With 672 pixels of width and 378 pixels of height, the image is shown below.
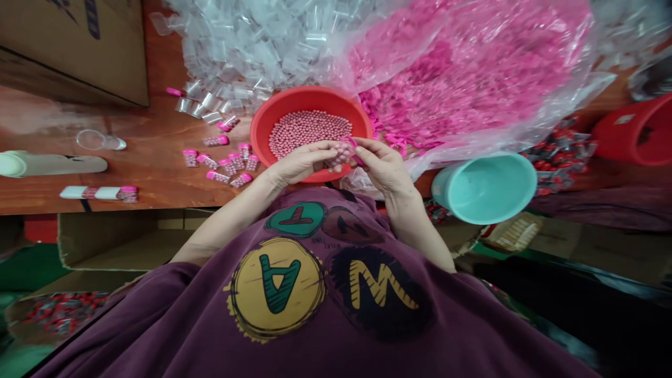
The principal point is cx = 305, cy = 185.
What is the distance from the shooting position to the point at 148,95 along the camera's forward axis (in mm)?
479

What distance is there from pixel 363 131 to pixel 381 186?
0.904 feet

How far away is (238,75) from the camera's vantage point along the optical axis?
493mm

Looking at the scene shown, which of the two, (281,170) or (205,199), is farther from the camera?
(205,199)

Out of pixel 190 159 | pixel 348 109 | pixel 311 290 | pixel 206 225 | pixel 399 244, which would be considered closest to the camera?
pixel 311 290

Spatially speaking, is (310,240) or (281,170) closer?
(310,240)

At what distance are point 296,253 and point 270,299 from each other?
0.174ft

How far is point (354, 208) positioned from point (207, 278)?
0.232 metres

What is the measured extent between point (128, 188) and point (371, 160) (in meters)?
0.730

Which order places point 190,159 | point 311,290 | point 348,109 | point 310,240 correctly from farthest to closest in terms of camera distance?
point 190,159
point 348,109
point 310,240
point 311,290

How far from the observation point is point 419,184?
63.9 centimetres

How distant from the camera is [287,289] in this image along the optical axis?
0.143 meters

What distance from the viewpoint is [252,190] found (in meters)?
0.281

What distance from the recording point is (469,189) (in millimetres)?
663

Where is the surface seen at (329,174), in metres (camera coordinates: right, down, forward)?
(0.073, -0.046, 0.504)

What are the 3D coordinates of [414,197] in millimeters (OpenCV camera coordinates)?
(177, 24, 269)

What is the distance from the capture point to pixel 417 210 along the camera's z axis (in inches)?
10.78

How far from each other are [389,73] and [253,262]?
549 millimetres

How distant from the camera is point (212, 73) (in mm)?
454

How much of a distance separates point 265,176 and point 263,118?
0.265 m

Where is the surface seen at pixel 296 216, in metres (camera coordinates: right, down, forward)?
(-0.012, 0.052, 0.218)

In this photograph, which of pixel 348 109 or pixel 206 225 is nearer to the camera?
pixel 206 225

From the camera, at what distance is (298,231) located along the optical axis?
0.193m
